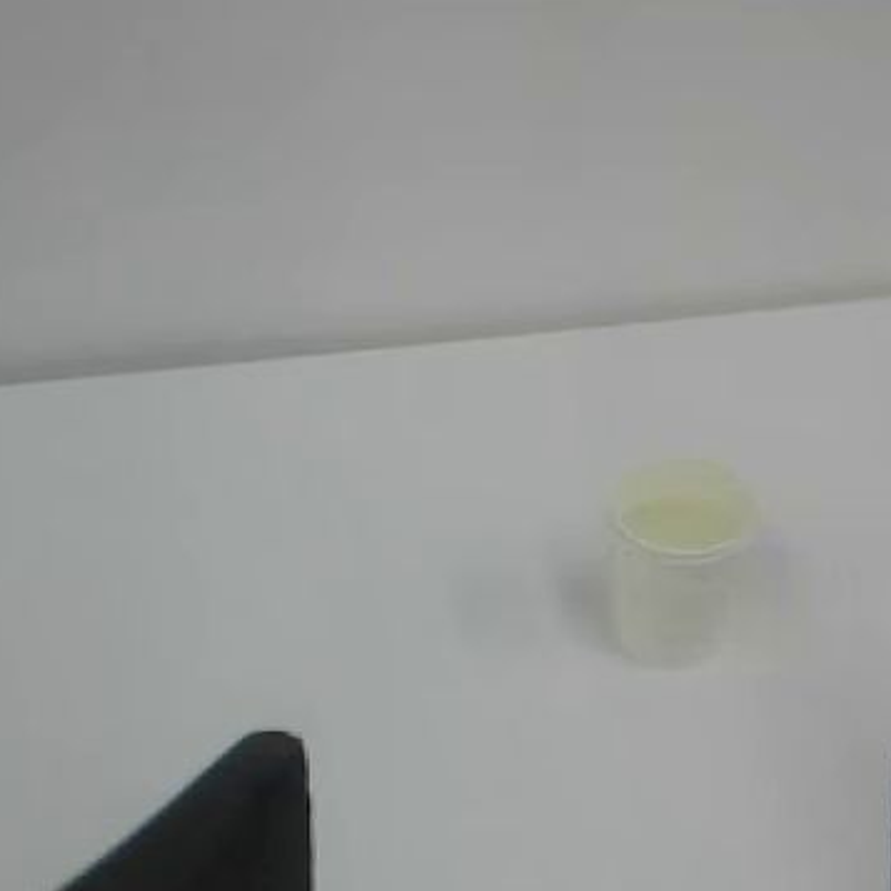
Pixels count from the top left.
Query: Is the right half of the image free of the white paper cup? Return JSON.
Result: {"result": "no"}
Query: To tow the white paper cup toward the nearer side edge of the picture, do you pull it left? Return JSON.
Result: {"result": "no"}
